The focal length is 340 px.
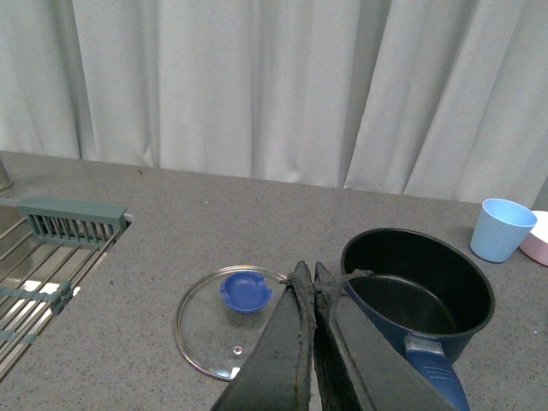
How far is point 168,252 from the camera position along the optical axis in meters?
0.525

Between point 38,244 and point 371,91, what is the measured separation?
66.5cm

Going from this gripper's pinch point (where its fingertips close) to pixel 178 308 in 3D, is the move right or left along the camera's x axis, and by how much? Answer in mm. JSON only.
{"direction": "left", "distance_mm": 129}

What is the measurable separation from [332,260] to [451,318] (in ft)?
0.582

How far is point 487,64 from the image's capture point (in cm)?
55.0

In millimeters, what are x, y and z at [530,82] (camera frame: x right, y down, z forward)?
(435, -218, 573)

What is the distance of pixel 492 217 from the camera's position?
510 millimetres

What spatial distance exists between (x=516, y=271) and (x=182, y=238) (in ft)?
1.754

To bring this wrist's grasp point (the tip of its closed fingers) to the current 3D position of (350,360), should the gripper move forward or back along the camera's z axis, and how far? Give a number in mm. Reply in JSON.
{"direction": "back", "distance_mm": 38}

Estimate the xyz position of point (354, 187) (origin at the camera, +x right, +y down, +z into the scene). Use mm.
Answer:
(169, -49, 717)

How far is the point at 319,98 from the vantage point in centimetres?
61.3

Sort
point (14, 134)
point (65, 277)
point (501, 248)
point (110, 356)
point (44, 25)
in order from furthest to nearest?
point (14, 134), point (44, 25), point (65, 277), point (501, 248), point (110, 356)

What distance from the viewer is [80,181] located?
0.691 m

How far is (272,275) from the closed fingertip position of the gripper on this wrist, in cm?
39.0

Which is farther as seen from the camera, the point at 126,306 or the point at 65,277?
the point at 65,277

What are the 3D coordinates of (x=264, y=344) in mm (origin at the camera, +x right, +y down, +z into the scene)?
(-2, 26, 67)

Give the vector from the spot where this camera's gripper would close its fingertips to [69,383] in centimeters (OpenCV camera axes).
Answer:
(-22.0, 15.9, 24.6)

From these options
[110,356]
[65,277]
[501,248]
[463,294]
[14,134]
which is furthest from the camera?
[14,134]

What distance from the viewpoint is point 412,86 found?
60.2 centimetres

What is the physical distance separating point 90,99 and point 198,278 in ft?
1.470

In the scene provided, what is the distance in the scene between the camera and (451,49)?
56.8cm

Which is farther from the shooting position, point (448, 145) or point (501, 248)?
point (448, 145)

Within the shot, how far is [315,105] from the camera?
62.2 centimetres

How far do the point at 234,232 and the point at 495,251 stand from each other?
1.372 ft

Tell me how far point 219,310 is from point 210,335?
38 millimetres

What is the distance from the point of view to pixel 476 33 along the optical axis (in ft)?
1.725

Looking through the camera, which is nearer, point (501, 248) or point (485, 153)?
point (501, 248)
